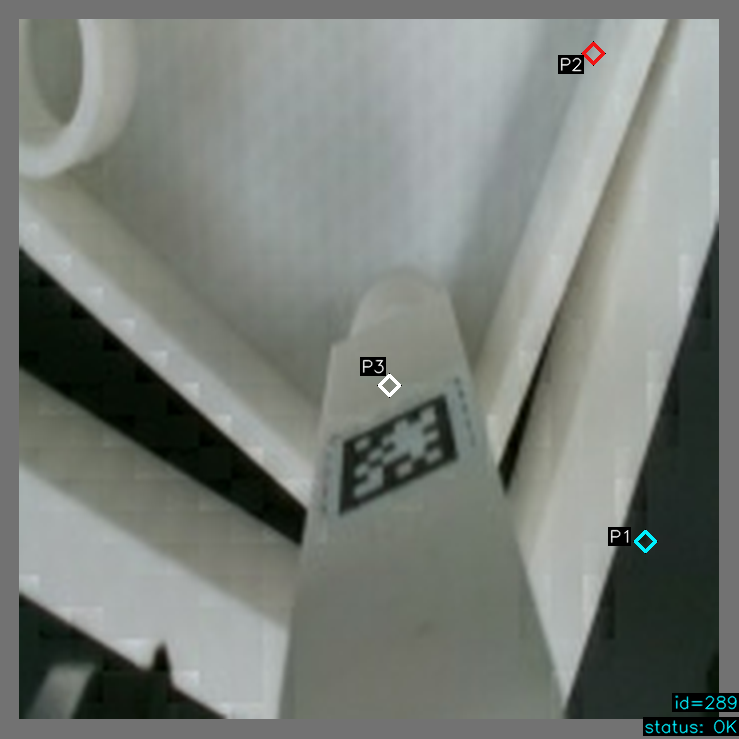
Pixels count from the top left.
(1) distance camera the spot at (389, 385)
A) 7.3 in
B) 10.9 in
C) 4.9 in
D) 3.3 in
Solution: C
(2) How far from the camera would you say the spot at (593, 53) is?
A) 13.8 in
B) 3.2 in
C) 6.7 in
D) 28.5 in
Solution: C
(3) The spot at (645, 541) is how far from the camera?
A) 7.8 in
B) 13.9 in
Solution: A
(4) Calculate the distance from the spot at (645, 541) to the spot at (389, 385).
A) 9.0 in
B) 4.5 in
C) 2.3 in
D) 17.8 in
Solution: B
